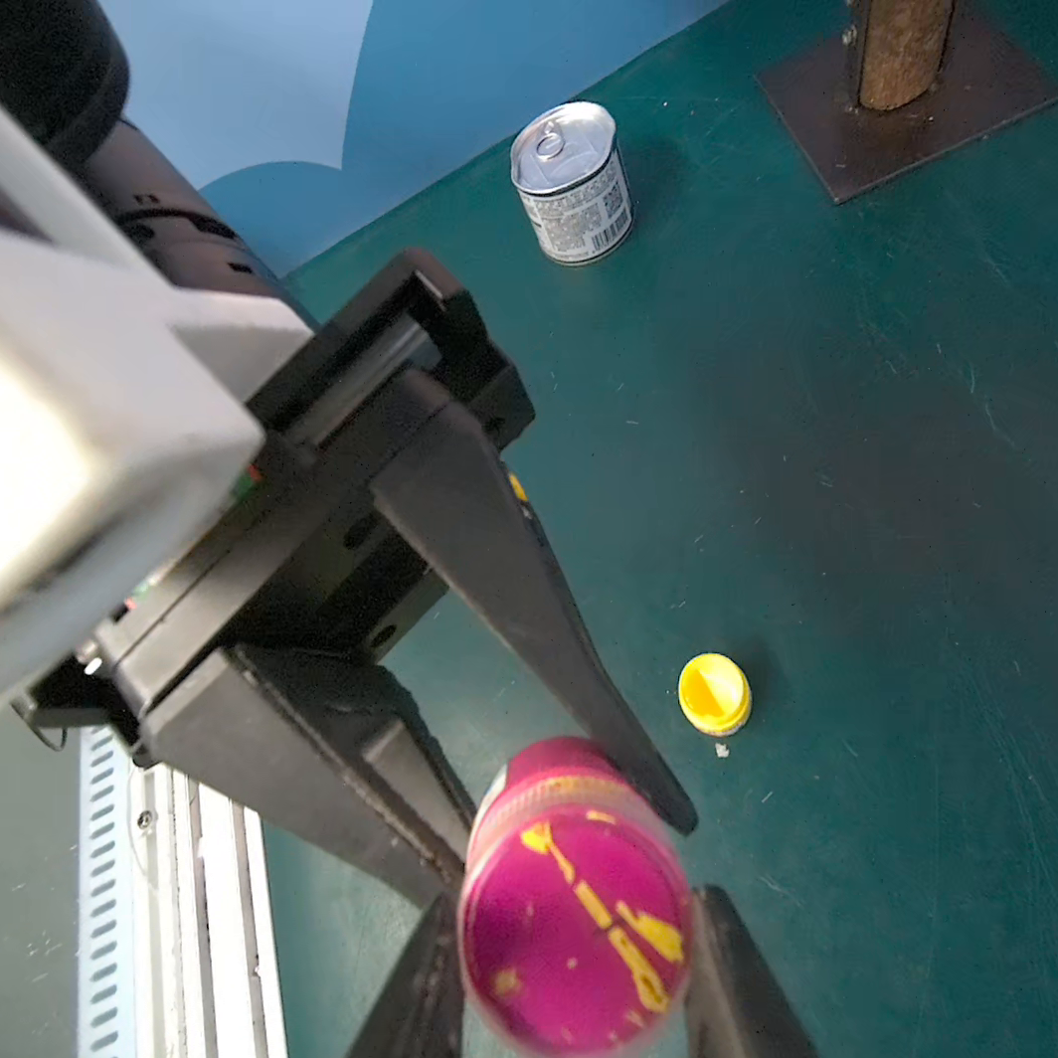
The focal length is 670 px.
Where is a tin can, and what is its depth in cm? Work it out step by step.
Location: (571, 180)
Edges: (520, 194), (623, 173)
Apparent span = sqrt((623 - 520)^2 + (194 - 173)^2) = 105 px
True span: about 6.9 cm
Distance from the camera = focal length * true span / apparent span = 670 * 6.9 / 105 = 44.0 cm
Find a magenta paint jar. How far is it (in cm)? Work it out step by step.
Location: (577, 901)
Edges: (461, 900), (691, 900)
Apparent span = 691 - 461 = 230 px
True span: about 3.1 cm
Distance from the camera = focal length * true span / apparent span = 670 * 3.1 / 230 = 9.0 cm
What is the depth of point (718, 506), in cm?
38.4
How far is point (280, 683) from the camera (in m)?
0.116
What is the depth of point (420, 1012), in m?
0.072
